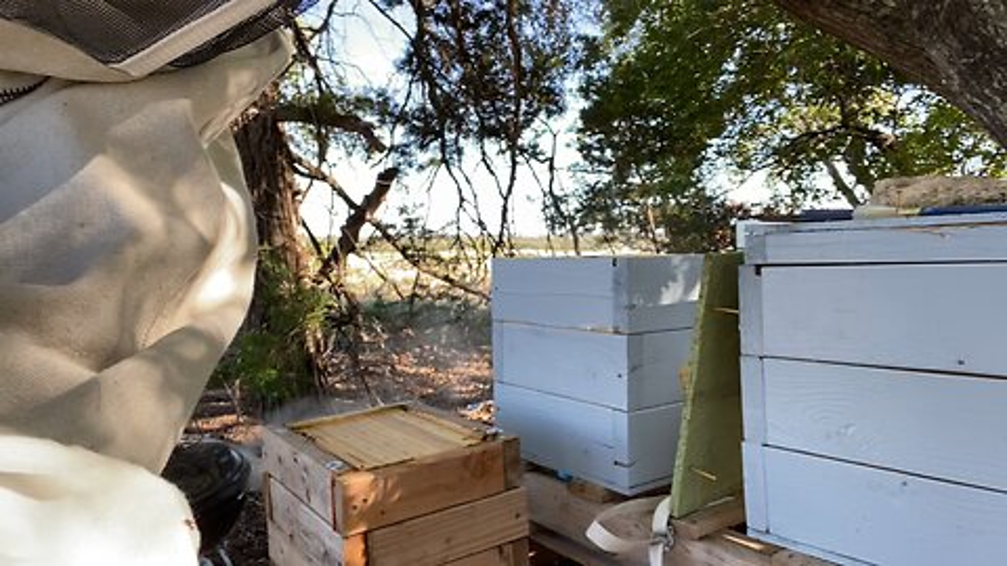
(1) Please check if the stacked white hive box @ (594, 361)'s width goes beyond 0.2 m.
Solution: Yes
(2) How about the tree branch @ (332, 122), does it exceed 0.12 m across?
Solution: No
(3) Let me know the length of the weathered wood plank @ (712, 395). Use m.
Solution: 0.53 m
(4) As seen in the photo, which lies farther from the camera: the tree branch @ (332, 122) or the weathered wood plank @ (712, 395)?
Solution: The tree branch
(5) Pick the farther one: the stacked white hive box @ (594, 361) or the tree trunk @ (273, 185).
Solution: The tree trunk
